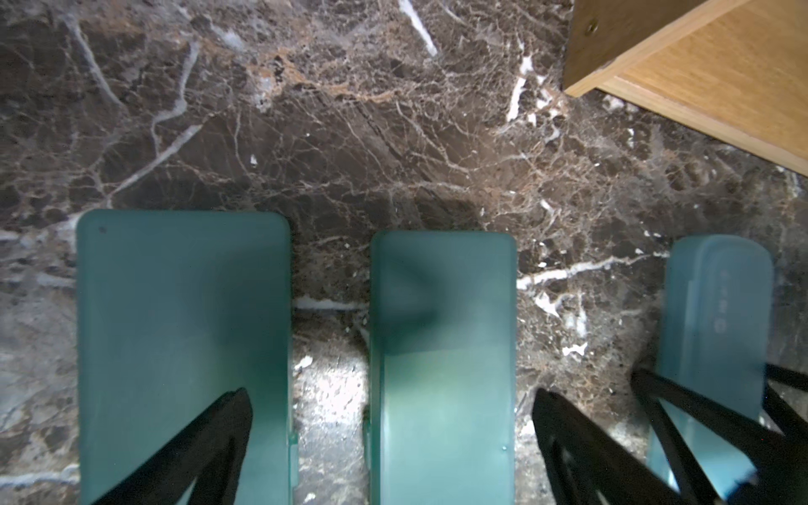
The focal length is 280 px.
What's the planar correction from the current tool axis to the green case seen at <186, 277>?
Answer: Left: 3.0 inches, then up: 1.3 inches
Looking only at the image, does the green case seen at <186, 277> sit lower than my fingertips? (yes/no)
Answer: No
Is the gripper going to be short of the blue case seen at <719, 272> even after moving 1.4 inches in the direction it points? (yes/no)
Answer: Yes
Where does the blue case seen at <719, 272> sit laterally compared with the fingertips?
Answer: Right: 7.6 inches
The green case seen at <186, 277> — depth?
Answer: Approx. 4.1 inches
